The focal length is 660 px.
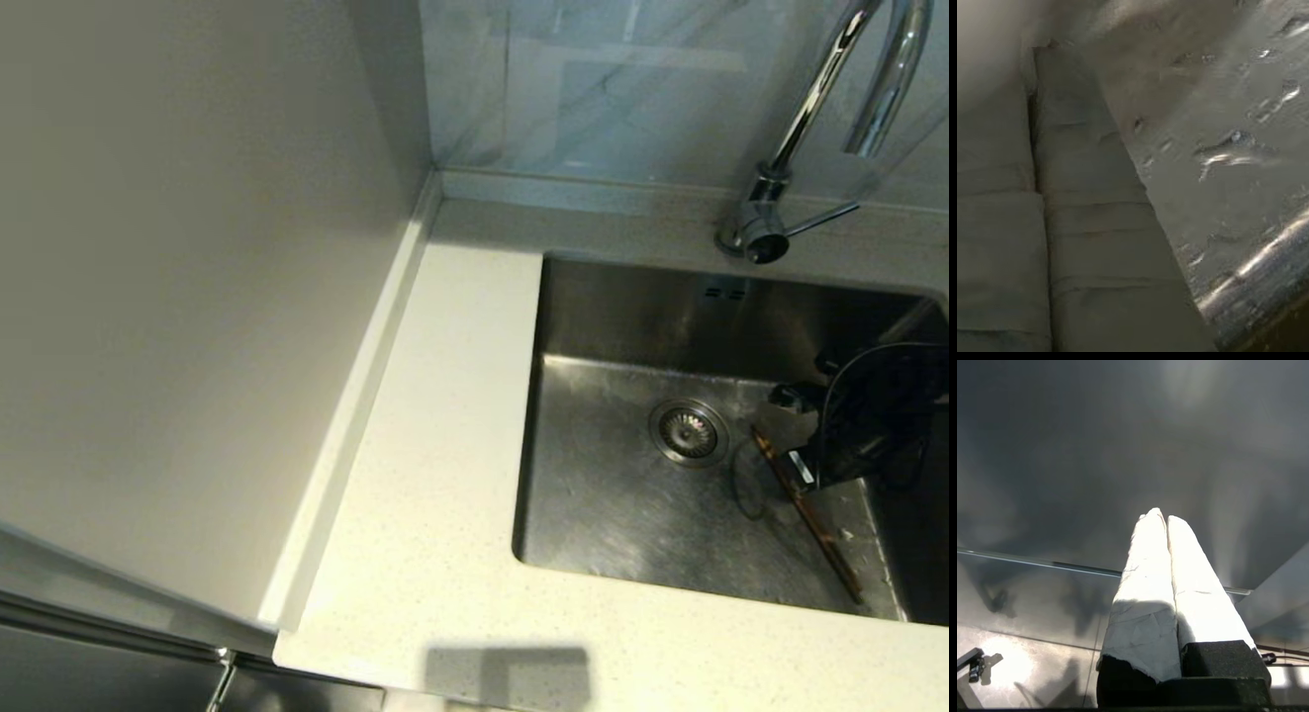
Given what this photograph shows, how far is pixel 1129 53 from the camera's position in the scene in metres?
0.138

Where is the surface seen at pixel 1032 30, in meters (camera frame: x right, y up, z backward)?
(-0.019, 0.028, -0.125)

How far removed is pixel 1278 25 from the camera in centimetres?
14.0

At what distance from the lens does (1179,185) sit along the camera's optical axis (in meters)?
0.168

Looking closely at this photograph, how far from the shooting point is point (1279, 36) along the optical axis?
14.2 centimetres

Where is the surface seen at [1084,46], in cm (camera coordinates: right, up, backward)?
(-1.0, 2.6, -13.5)

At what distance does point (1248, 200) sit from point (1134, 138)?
36 millimetres

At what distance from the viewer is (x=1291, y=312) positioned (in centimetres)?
19.5

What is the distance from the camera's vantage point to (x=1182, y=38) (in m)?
0.138

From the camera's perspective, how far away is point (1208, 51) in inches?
5.58

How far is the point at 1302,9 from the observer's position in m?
0.139

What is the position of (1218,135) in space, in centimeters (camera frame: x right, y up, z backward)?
(1.8, 0.9, -15.9)

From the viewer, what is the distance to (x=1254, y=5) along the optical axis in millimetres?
136
